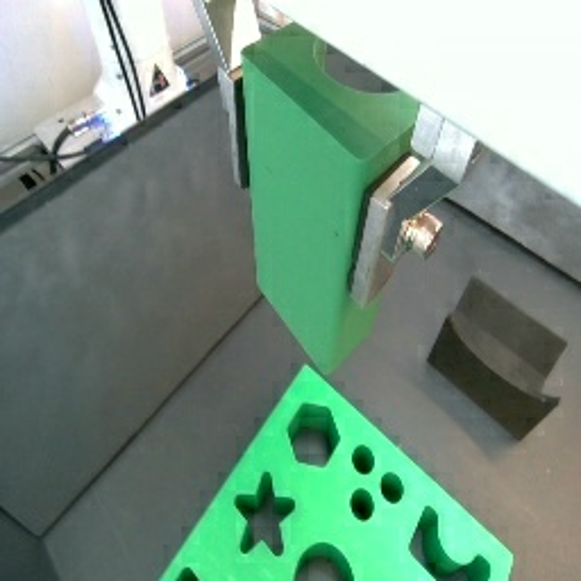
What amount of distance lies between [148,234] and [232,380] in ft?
0.545

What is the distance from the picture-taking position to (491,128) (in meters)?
0.067

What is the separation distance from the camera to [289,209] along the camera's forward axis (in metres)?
0.155

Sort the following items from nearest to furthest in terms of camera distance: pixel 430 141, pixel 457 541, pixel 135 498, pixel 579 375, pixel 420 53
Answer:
1. pixel 420 53
2. pixel 430 141
3. pixel 457 541
4. pixel 135 498
5. pixel 579 375

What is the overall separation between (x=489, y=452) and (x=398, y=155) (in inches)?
14.91

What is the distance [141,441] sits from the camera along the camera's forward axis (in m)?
0.411

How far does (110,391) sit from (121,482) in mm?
76

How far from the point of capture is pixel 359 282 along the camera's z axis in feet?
0.463

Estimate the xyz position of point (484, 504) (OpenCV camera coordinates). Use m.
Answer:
(0.213, 0.168, 0.372)

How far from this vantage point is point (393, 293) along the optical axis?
0.505m

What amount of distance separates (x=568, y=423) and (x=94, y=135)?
30.09 inches

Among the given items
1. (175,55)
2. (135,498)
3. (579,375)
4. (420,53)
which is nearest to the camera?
(420,53)

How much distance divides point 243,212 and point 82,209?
193 millimetres

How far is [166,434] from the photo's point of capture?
415mm

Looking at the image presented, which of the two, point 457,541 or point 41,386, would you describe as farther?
point 41,386

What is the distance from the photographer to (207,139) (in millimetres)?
455

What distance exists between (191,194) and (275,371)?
0.197 metres

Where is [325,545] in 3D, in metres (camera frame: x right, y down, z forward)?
(0.038, 0.172, 0.320)

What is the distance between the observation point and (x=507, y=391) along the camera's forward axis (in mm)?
382

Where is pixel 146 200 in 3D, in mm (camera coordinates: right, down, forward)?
(-161, -81, 416)

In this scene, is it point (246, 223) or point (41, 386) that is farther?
point (246, 223)

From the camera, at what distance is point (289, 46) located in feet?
0.458

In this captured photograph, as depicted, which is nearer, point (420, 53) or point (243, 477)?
point (420, 53)
